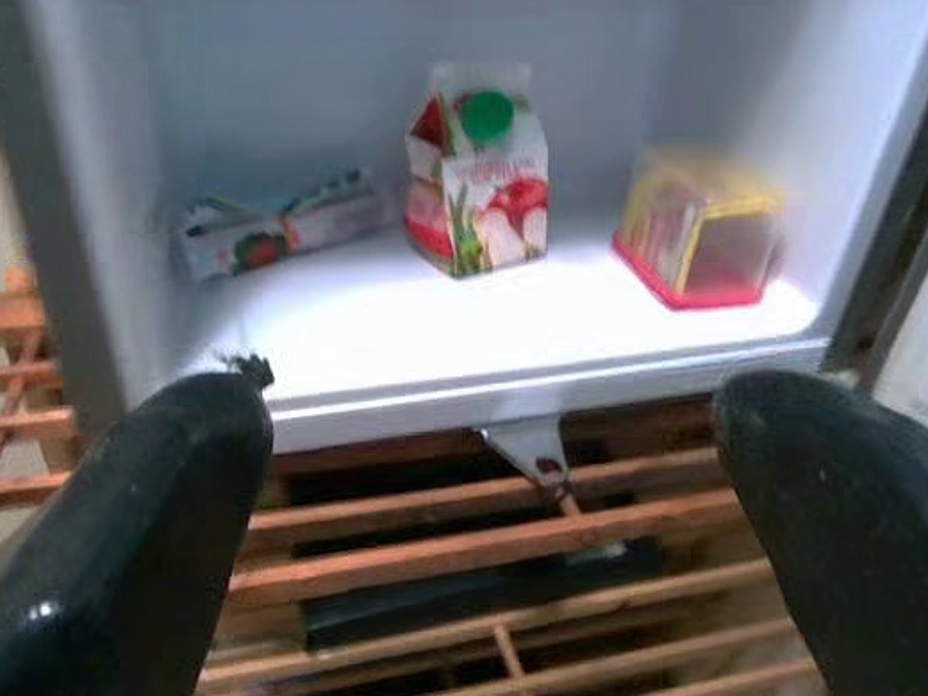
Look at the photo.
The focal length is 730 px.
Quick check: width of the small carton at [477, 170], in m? roughly 0.080 m
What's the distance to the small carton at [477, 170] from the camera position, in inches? roughly 16.2 in
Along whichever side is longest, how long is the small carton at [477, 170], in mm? roughly 118 mm
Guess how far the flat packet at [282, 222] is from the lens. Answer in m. roughly 0.428 m
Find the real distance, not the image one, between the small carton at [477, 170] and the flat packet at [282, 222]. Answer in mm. roughly 118 mm
